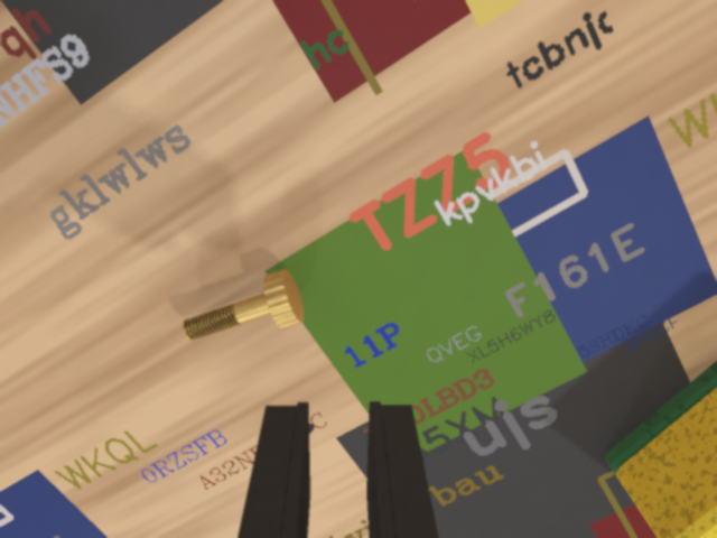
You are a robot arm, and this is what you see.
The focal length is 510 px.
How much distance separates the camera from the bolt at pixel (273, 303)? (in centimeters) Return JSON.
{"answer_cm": 12.4}
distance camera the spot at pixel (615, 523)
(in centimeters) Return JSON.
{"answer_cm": 16.6}
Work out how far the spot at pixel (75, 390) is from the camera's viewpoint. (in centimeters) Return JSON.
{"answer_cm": 14.8}
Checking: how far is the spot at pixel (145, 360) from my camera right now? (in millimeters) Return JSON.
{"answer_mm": 145}
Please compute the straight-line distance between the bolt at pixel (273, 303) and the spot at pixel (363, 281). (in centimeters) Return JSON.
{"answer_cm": 2.6}
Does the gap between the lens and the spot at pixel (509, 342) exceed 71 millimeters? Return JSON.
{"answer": true}
